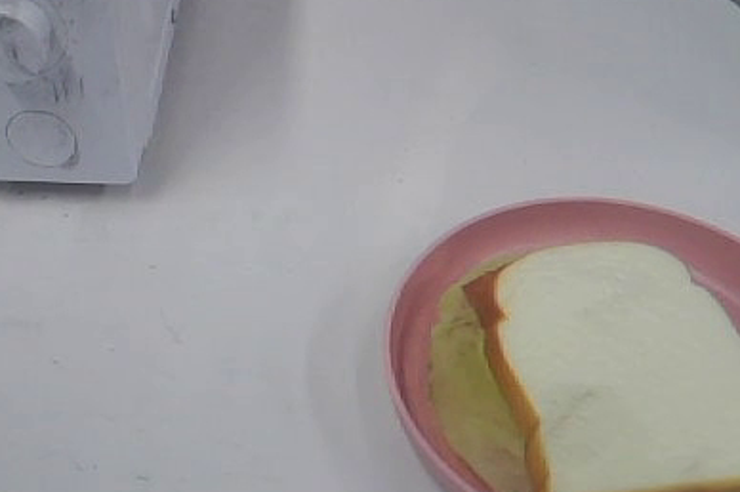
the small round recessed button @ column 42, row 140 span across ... 3.6cm
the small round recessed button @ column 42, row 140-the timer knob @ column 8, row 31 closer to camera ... The timer knob
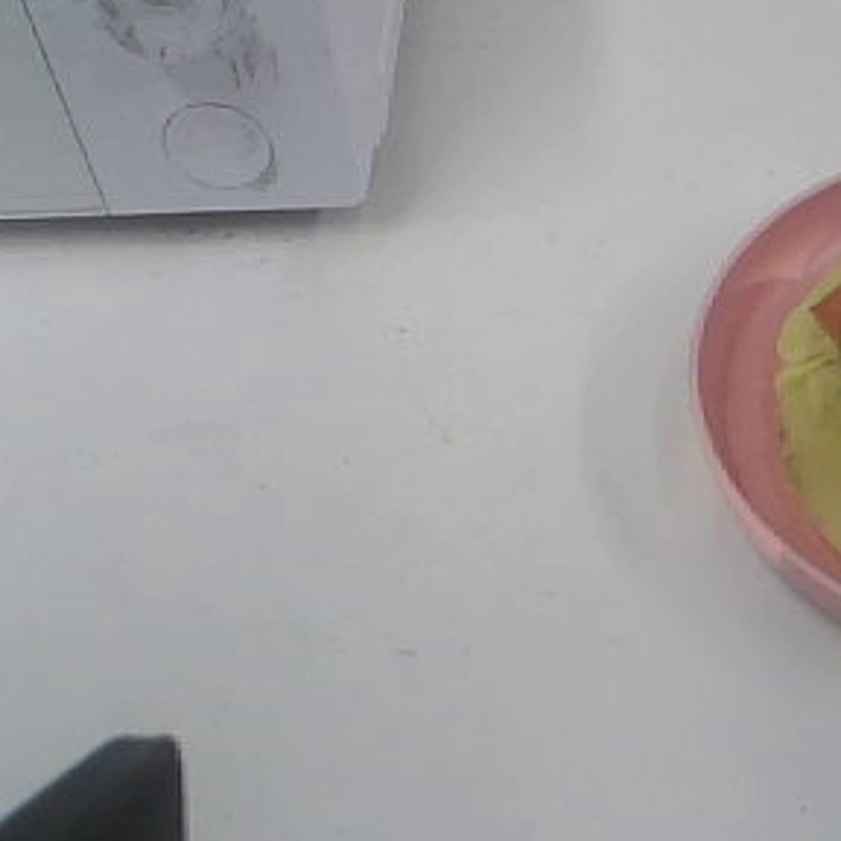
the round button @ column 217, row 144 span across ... 3.5cm
